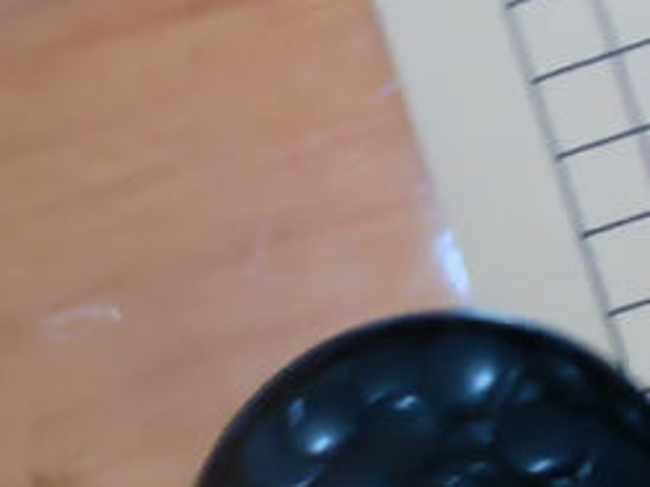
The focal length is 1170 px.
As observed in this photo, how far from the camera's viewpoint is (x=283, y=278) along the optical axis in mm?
326

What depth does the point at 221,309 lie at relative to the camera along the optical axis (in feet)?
1.07

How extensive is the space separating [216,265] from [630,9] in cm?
13.5

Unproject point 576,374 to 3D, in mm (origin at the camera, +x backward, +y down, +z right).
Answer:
(-271, 31, 59)

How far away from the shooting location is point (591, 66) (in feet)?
1.06

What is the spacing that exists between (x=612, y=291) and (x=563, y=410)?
0.05 meters

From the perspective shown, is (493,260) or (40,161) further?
(40,161)

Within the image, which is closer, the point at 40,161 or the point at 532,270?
the point at 532,270

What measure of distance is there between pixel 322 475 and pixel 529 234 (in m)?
0.09

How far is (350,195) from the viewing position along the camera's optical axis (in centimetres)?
32.7

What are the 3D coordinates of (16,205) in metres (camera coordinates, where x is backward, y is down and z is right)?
(-0.339, -0.010, -0.087)

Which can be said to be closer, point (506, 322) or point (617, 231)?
point (506, 322)

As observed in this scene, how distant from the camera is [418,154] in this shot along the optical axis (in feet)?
1.07

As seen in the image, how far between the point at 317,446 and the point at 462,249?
0.239 ft

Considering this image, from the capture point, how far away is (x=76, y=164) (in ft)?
1.11

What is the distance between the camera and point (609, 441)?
10.72 inches

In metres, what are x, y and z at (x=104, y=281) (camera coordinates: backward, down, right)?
(-0.332, 0.011, -0.061)

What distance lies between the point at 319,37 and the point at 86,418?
0.409 ft

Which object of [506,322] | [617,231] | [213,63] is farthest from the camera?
[213,63]

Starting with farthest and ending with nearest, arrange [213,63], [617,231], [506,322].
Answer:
[213,63] > [617,231] > [506,322]

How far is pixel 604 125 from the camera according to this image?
12.61 inches

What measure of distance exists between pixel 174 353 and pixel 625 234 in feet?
0.42

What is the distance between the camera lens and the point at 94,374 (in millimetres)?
329
